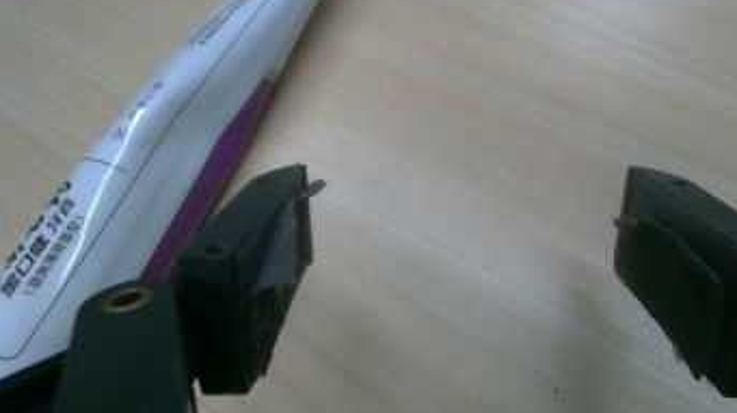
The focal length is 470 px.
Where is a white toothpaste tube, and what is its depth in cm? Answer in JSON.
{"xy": [113, 228], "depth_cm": 11.1}
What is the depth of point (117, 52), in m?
0.179
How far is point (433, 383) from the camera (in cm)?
11.6
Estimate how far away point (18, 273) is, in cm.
10.1
